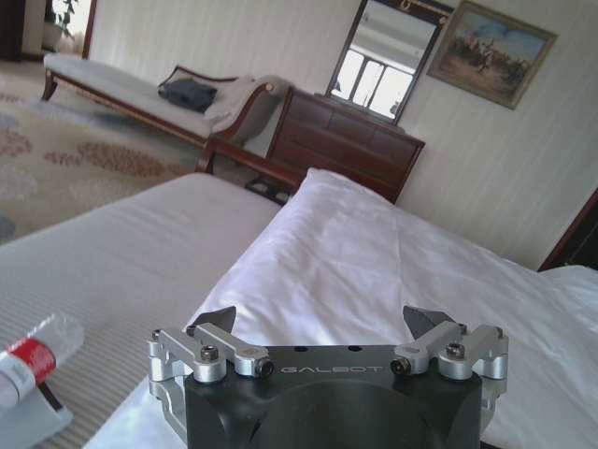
the spot at (300, 178) depth value	1.62 m
depth order the spot at (358, 157) vs the spot at (410, 233) - farther	the spot at (358, 157)
estimated 3D distance, the spot at (96, 344) to the spot at (107, 266)	0.23 m
